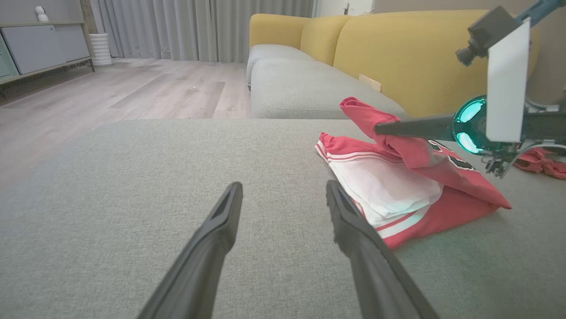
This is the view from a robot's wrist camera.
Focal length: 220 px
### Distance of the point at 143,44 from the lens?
The point at 143,44 sits about 320.3 cm away.

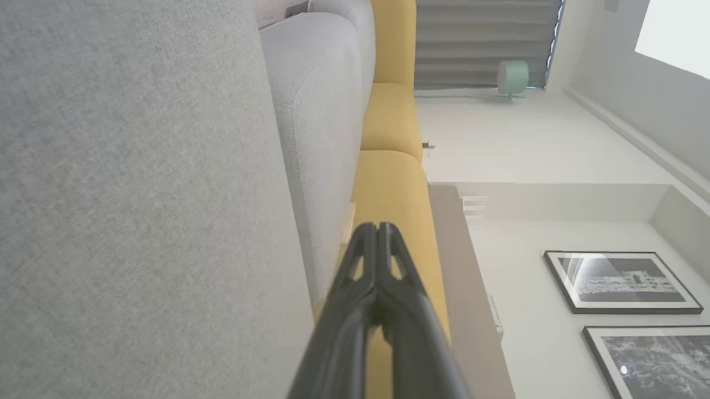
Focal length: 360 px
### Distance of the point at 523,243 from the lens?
The point at 523,243 sits about 198.0 cm away.

